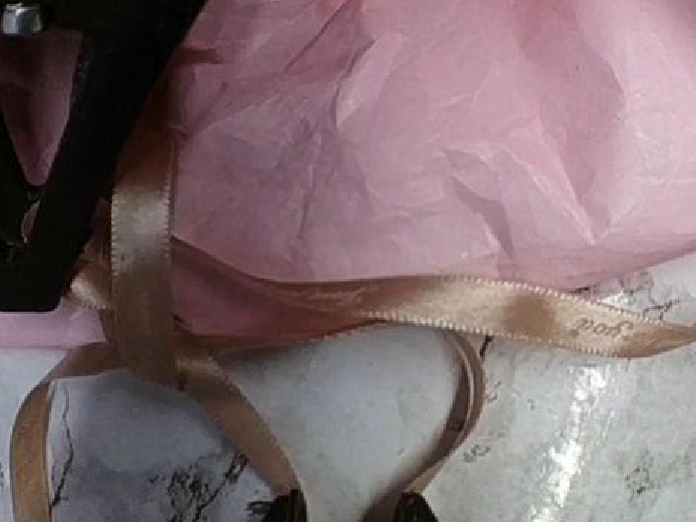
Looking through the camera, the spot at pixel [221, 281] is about 9.7 centimeters away.
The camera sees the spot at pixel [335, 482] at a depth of 10.0 centimeters.
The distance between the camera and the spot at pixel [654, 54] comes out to 7.5 centimeters.
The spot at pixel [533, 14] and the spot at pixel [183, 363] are 10.0 centimeters apart.
